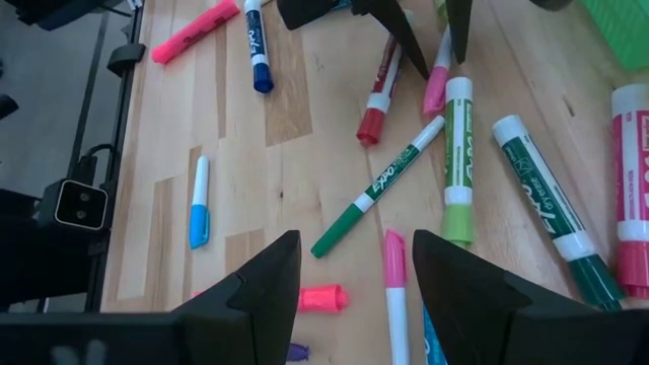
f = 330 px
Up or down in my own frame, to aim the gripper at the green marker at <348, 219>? down
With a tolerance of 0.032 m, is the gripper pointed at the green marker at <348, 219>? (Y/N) N
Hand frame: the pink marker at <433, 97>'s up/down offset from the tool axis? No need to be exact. up: 0.03 m
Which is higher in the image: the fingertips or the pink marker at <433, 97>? the pink marker at <433, 97>
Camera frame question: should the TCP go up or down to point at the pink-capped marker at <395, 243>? down
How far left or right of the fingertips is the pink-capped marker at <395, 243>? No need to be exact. right: 0.03 m
